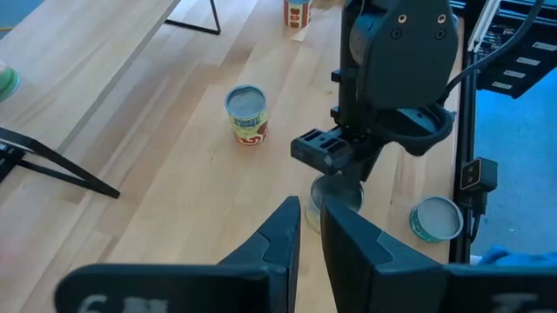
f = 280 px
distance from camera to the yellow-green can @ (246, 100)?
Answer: Depth: 44.1 centimetres.
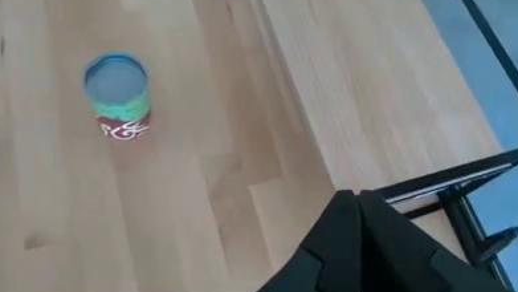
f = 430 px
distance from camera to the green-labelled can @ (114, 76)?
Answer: Depth: 44.8 centimetres.
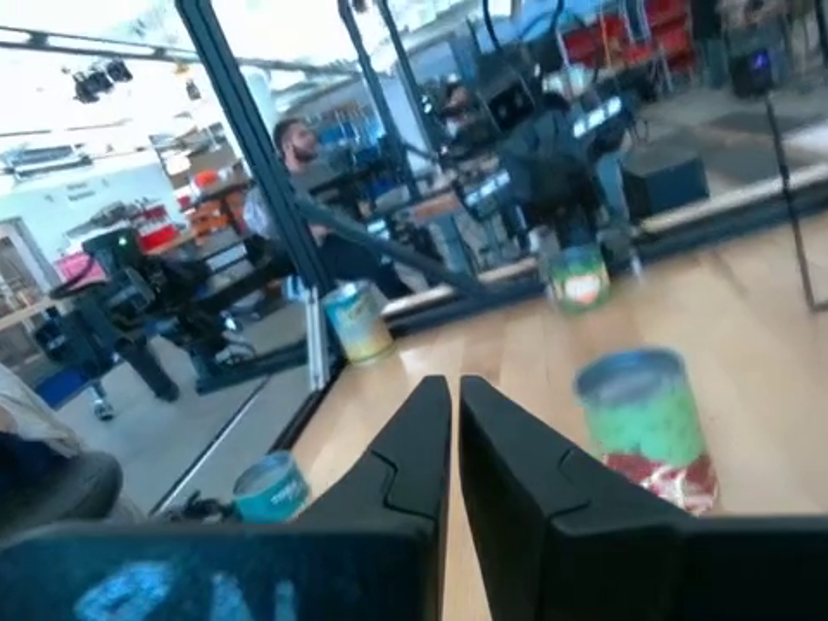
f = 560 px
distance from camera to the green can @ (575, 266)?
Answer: Depth: 63.8 centimetres.
